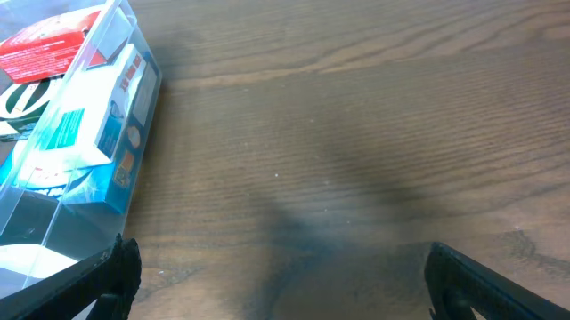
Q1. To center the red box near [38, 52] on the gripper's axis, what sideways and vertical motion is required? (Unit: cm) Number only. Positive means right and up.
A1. [-19.5, 5.4]

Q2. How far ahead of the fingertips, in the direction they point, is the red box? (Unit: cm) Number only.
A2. 16.9

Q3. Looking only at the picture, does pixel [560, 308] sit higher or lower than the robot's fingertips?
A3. lower

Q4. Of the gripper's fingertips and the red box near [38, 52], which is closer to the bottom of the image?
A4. the gripper's fingertips

